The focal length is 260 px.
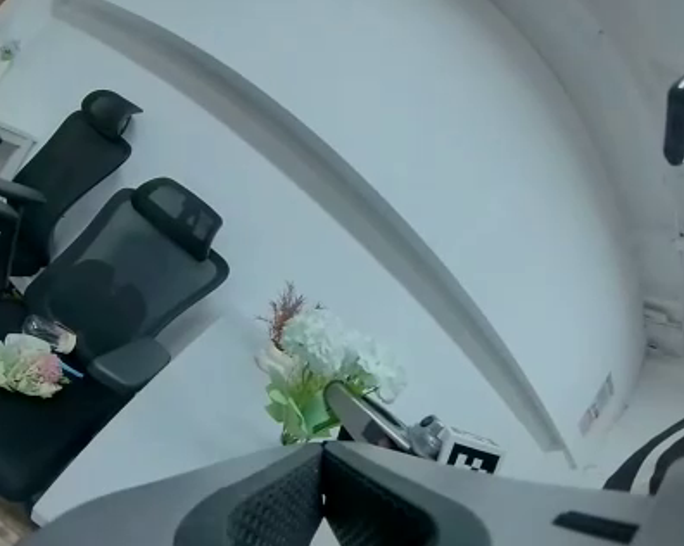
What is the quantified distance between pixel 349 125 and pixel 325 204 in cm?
33.2

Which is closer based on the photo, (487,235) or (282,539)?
(282,539)

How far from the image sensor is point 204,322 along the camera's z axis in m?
0.994

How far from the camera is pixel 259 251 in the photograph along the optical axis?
105.3cm

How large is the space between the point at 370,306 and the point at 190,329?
0.801m

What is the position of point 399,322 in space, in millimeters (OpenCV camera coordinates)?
(279, 230, 1218)

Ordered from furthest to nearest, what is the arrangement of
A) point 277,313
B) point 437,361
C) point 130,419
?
point 437,361, point 277,313, point 130,419

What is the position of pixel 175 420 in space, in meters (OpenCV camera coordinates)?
(-0.241, 0.206, 0.291)

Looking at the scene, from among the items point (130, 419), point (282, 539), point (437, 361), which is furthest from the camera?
point (437, 361)

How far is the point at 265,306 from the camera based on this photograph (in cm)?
106.1

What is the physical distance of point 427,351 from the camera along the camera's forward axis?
4.152ft

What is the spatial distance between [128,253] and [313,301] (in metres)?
0.728

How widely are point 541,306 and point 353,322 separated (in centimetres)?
107.7

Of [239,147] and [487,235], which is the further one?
[487,235]

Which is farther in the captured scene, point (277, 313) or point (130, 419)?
point (277, 313)

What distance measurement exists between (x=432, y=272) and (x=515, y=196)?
0.581 meters

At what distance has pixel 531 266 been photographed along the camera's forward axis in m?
1.235

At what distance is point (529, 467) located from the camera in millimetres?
1621

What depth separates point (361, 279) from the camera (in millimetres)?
1165

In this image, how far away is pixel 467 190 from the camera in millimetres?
1111

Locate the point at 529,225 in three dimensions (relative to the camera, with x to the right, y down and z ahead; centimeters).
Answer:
(96.4, -27.4, 122.1)

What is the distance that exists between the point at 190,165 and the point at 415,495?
123.7 cm

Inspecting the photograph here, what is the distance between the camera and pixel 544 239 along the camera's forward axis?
1257 millimetres
